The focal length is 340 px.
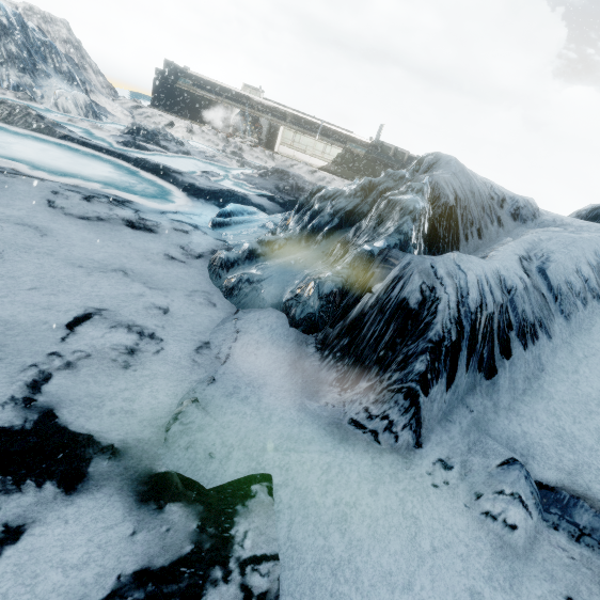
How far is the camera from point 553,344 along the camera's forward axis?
226 inches

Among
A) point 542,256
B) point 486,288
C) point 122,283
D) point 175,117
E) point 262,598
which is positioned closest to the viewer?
point 262,598

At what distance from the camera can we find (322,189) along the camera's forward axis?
10.6 m

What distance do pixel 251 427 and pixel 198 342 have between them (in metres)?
2.66

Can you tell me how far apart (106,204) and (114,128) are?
18.1 metres

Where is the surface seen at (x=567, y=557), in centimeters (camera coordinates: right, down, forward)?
(279, 268, 336)

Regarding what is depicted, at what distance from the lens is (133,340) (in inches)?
253

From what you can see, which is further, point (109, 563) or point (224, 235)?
point (224, 235)

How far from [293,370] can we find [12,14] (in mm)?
36245

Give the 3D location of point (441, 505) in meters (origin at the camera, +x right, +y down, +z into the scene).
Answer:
(1.66, 2.40, 3.86)

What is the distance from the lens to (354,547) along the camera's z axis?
3.54 metres

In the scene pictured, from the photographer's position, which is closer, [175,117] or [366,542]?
[366,542]

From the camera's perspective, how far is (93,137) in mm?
21972

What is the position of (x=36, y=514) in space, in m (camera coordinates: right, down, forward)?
(-2.61, 2.13, 3.46)

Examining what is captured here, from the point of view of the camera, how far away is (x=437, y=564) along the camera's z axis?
11.2 ft

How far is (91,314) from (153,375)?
2.02 metres

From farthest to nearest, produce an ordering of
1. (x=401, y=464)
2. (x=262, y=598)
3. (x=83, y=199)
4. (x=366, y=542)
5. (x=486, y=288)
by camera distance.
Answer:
(x=83, y=199) → (x=486, y=288) → (x=401, y=464) → (x=366, y=542) → (x=262, y=598)

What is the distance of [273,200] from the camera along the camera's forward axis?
19725mm

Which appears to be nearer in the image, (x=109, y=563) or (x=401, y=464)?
(x=109, y=563)

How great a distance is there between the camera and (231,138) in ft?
123

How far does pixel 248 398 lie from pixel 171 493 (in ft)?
6.29

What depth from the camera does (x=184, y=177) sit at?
18.8m

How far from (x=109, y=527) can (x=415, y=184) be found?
8238 millimetres
